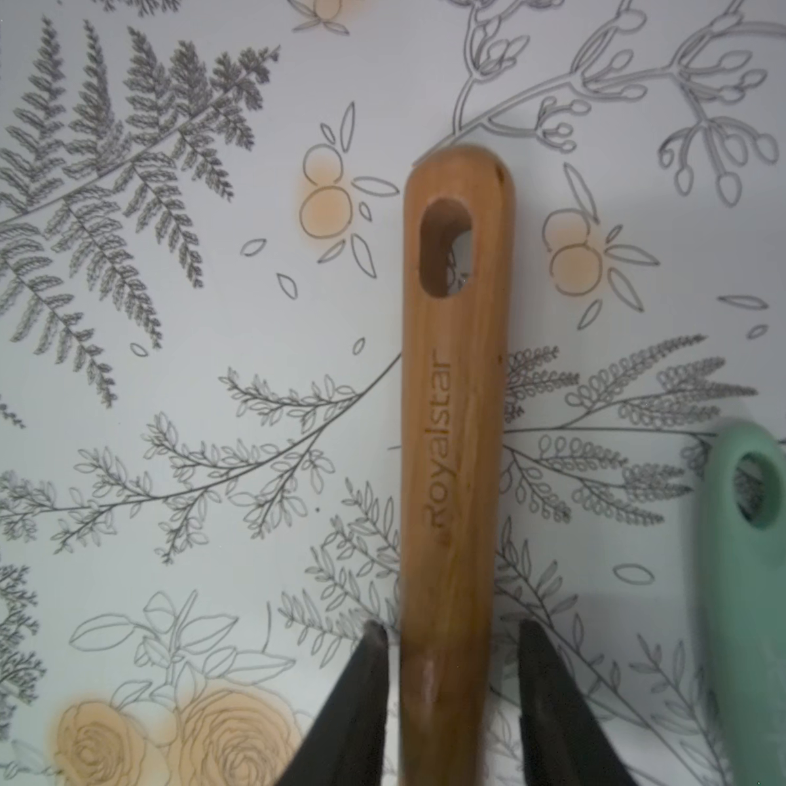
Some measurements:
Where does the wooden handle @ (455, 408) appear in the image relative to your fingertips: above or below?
above

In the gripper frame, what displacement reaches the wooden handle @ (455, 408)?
right: 0.1 cm, then up: 5.0 cm, then forward: 0.9 cm

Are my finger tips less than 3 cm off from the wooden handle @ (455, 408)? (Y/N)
N

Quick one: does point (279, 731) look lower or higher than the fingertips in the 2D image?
lower

